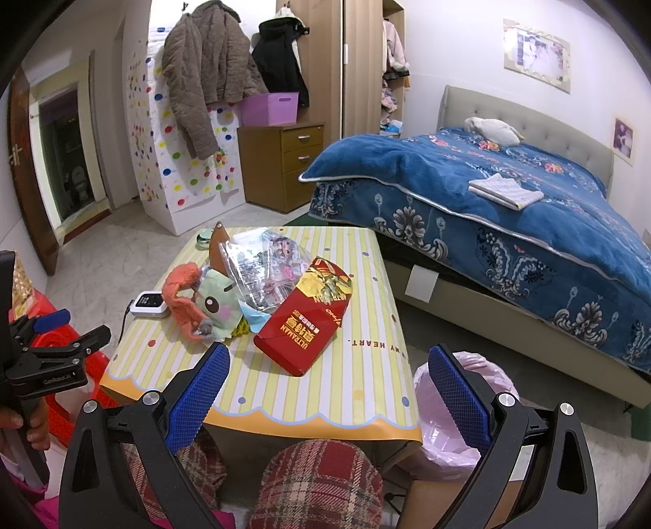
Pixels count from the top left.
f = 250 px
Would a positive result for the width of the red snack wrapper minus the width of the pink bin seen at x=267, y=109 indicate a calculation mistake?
yes
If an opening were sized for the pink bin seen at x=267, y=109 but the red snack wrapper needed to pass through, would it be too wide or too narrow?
too wide
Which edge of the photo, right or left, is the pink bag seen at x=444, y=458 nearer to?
right
